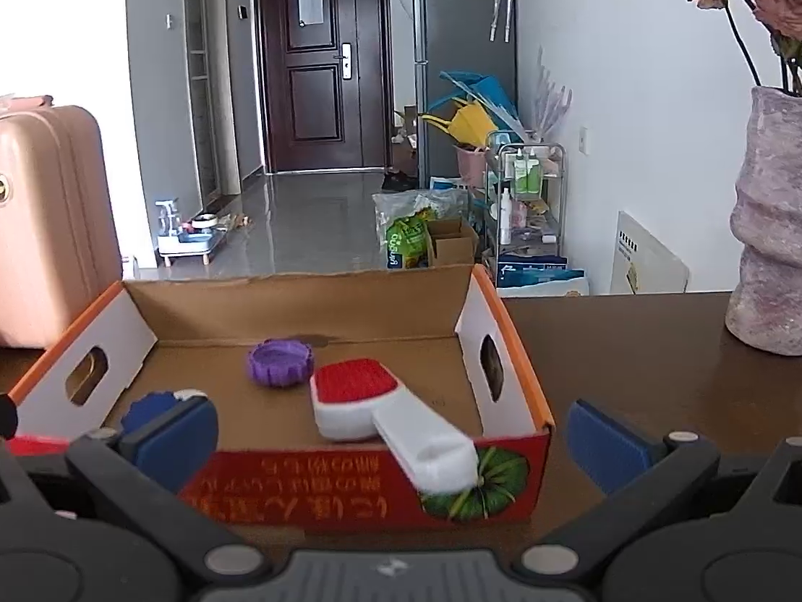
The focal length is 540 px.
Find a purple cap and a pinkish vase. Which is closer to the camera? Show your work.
Purple cap: at (278, 361), depth ≈ 41.4 cm
Pinkish vase: at (796, 214), depth ≈ 35.5 cm
Compare the depths: 35.5 < 41.4
Closer to the camera: pinkish vase
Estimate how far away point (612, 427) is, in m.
0.109
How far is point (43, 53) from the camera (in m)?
2.241
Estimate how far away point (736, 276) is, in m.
0.821
